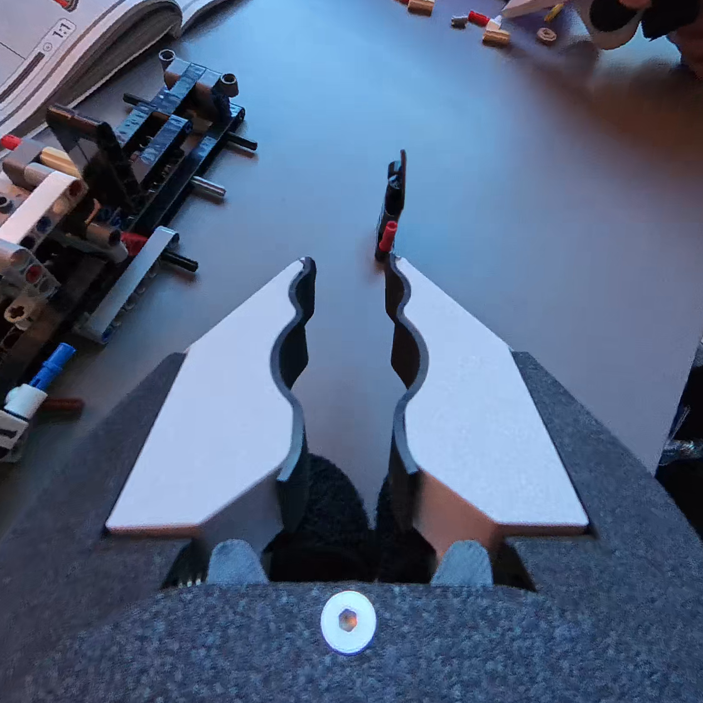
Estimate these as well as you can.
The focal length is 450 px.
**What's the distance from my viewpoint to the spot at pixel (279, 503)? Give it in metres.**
0.073 m

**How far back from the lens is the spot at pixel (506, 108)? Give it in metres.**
0.248 m

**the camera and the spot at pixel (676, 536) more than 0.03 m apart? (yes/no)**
Yes

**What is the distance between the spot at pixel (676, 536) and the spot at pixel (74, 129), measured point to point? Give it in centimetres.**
16.4 cm

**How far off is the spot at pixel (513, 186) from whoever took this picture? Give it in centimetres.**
22.7 cm

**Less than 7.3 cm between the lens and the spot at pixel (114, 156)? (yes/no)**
No

